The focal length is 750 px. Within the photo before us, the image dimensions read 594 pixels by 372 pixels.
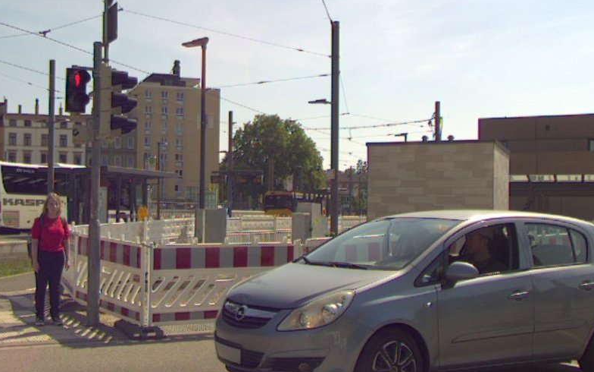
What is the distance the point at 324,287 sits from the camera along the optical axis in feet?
19.5

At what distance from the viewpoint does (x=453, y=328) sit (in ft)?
19.9

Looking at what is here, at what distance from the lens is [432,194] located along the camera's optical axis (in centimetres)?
1762

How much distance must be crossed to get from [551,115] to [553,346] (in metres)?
48.8

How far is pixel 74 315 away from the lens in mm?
9335

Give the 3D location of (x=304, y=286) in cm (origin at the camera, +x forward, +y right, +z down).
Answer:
(594, 4, 75)

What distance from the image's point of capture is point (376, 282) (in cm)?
587

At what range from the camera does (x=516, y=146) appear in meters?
45.0

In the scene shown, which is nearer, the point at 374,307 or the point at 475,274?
the point at 374,307

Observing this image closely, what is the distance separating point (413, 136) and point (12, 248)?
12916mm

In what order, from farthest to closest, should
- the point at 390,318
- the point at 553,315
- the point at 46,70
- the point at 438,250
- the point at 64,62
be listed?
the point at 46,70, the point at 64,62, the point at 553,315, the point at 438,250, the point at 390,318

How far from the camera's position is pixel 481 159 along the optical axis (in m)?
17.3

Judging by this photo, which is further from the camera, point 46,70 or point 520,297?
point 46,70

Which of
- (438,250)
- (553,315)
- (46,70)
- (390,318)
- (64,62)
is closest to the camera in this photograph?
(390,318)

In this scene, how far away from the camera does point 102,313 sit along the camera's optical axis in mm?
9579

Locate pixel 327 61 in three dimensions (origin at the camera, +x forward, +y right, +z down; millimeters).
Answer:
(24323, 885, -3767)

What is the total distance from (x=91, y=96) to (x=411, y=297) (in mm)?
5181

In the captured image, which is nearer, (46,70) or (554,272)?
(554,272)

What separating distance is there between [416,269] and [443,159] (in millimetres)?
11841

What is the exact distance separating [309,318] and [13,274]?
911cm

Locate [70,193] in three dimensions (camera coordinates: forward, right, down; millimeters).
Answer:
(29969, -9391, 314)

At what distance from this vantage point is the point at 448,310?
19.8 feet

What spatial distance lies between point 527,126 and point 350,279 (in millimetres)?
50100
